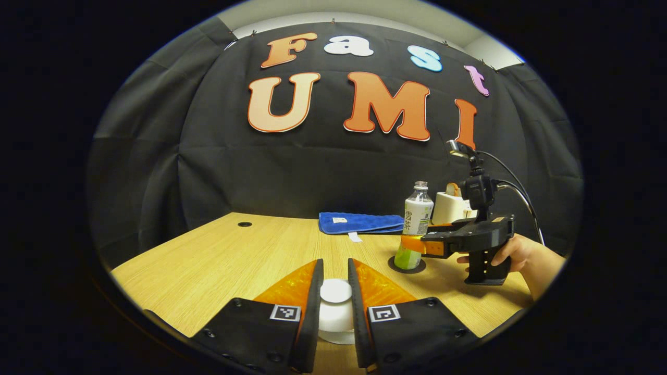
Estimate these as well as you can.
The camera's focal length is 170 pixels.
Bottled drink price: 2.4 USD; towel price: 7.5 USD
Operator: What's the camera depth reading for the point located at <335, 290>, in inches? Roughly is fine.
Robot: Approximately 4 in.
Operator: Tell me how far into the scene point <307, 216> sits, measured from the camera. [inches] Roughly is fine.
Robot: Approximately 28 in.
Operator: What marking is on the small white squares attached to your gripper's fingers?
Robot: Black-and-white fiducial marker patterns
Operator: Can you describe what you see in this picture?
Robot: Your gripper's two orange-and-black fingers are around a white object at a wooden table, while a person's hand holds another black-and-orange gripper near a bottle on the right, in front of a black backdrop with colourful letters.
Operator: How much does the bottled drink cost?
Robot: 2.4 USD
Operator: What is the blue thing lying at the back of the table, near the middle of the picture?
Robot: It is a folded blue cloth that looks like a towel.
Operator: From point <308, 195>, how far is the point located at <335, 290>, in inches? Roughly is fine.
Robot: Approximately 24 in.
